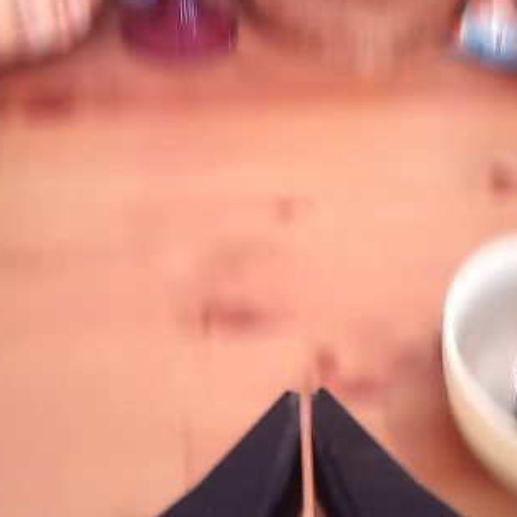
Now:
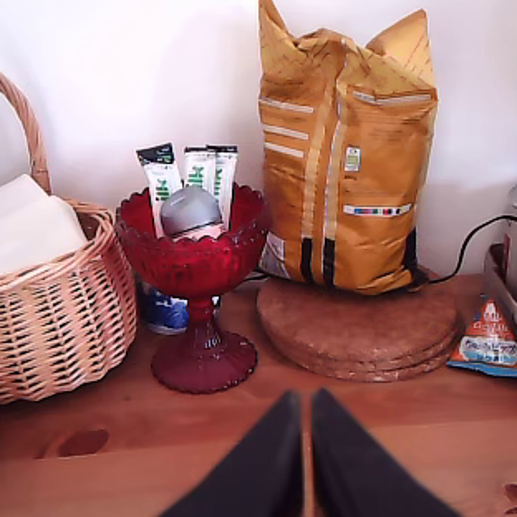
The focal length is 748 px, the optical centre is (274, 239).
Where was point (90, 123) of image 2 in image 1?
out of view
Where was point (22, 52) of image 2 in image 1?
out of view
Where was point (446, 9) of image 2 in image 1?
out of view
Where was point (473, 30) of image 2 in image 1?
out of view
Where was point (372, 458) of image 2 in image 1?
on the gripper
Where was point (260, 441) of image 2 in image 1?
on the gripper
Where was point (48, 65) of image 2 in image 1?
out of view
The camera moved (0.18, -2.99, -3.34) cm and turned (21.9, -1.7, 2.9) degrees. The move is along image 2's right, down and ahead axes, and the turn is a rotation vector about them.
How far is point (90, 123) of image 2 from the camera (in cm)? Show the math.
Match in image 1: out of view, so can't triangulate
Depth: about 61.0 cm
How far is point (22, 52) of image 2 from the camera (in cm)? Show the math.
Match in image 1: out of view, so can't triangulate
Depth: about 58.2 cm
